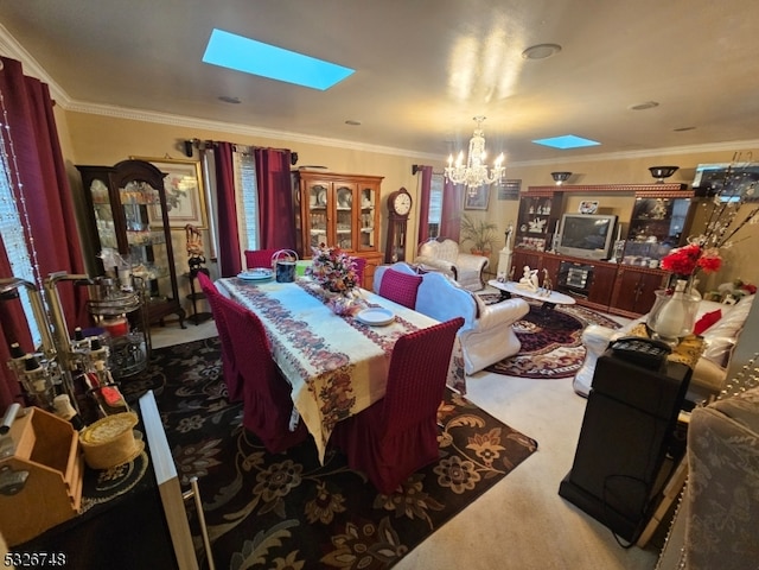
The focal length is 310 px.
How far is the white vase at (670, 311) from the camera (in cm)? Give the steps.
Edges: (685, 280), (664, 341)
Physical span ≈ 33.8 cm
Apparent span = √((685 − 664)² + (341 − 280)²) = 65 px
Depth = focal length × physical span / apparent span = 310 × 33.8 / 65 = 161.2 cm
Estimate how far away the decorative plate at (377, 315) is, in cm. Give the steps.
Edges: (355, 316), (395, 316)
Physical span ≈ 24.3 cm
Apparent span = 395 − 355 = 40 px
Depth = focal length × physical span / apparent span = 310 × 24.3 / 40 = 188.3 cm
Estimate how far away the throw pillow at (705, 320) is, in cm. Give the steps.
Edges: (692, 332), (721, 310)
Physical span ≈ 29.3 cm
Apparent span = √((721 − 692)² + (332 − 310)²) = 36 px
Depth = focal length × physical span / apparent span = 310 × 29.3 / 36 = 252.3 cm
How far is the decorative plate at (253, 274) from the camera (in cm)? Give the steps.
Edges: (237, 275), (273, 275)
Physical span ≈ 32.6 cm
Apparent span = 273 − 237 = 36 px
Depth = focal length × physical span / apparent span = 310 × 32.6 / 36 = 280.7 cm
